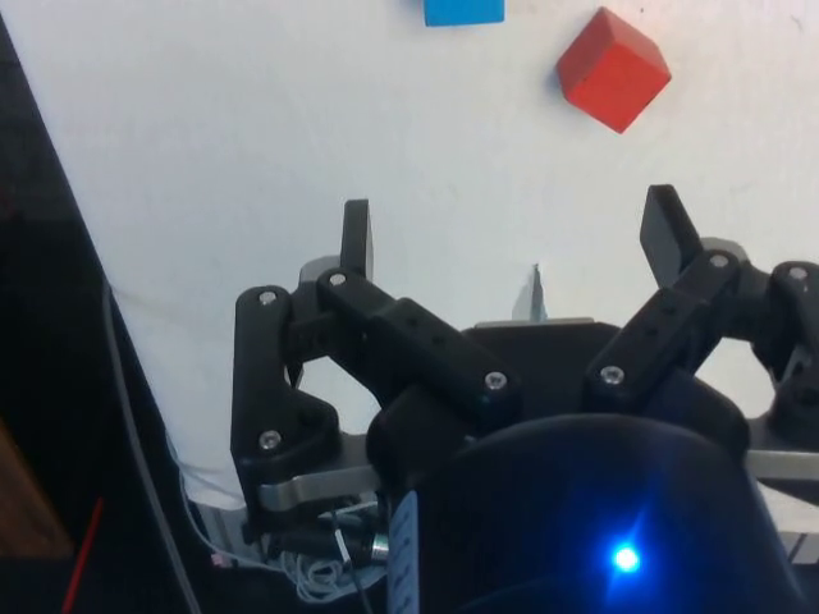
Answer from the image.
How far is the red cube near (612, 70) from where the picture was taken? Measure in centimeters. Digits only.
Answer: 49.7
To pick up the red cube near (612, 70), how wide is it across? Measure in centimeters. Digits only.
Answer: 6.6
